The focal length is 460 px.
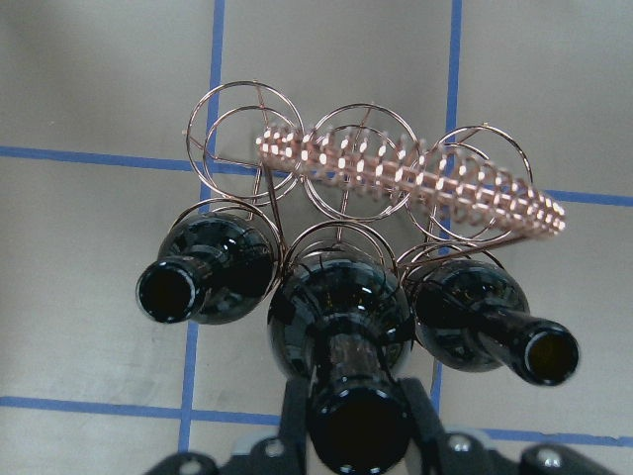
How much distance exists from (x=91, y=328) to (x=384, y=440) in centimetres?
38.9

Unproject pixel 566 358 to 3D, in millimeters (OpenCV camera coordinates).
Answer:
(103, 53, 193)

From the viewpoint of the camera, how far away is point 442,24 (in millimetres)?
458

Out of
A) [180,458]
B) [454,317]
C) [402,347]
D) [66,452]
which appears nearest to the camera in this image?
[180,458]

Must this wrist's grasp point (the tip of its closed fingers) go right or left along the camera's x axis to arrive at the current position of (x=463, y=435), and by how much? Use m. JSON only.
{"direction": "right", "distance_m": 0.024}

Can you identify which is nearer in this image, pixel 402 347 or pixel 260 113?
pixel 402 347

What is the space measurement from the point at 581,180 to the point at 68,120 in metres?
0.509

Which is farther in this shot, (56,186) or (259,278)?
(56,186)

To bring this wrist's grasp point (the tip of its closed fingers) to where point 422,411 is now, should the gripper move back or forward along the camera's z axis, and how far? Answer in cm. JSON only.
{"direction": "back", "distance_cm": 2.7}

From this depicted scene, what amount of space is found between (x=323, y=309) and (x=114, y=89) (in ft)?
1.163

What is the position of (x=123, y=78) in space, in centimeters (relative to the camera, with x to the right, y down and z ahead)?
(-19.5, -15.2, 44.6)

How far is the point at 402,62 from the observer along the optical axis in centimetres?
45.5

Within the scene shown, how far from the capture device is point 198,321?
0.937 ft

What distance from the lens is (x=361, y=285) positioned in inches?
8.89

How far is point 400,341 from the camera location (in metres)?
0.227

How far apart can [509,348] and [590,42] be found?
40.3 centimetres

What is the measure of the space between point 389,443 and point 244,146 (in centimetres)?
36.1

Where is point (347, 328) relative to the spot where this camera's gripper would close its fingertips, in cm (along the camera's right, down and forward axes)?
(0.0, -2.1, 3.0)

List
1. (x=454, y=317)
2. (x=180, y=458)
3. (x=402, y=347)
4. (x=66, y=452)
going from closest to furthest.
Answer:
(x=180, y=458) < (x=402, y=347) < (x=454, y=317) < (x=66, y=452)

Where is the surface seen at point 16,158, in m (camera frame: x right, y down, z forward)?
(-0.297, -0.073, 0.441)

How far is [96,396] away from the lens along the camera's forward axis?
1.424ft

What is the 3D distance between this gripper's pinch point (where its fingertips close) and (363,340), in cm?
2.5

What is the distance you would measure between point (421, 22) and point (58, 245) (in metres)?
0.418

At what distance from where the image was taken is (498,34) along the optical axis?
0.460m

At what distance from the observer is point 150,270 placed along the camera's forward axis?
18.9cm

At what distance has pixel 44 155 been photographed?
44.2cm

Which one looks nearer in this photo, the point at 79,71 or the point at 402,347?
the point at 402,347
